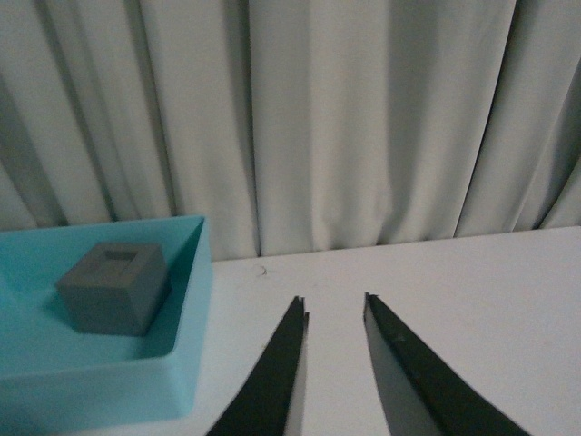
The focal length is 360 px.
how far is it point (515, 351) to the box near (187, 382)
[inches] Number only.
14.7
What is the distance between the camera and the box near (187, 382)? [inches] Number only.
14.1
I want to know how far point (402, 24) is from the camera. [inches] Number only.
16.7
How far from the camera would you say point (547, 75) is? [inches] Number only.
17.6
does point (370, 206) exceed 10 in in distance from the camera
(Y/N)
Y
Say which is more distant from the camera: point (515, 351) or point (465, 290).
point (465, 290)
